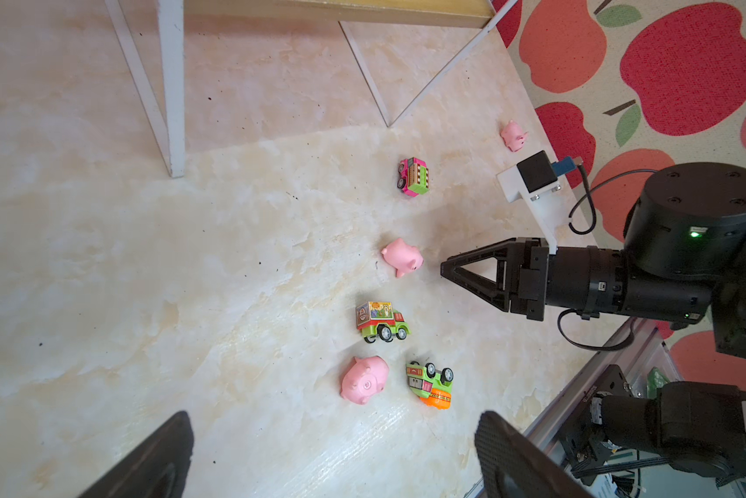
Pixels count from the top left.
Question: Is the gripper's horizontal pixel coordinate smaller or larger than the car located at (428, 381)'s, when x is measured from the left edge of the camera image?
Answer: smaller

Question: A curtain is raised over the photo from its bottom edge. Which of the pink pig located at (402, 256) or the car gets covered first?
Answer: the car

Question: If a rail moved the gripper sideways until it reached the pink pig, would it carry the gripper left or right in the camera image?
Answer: right

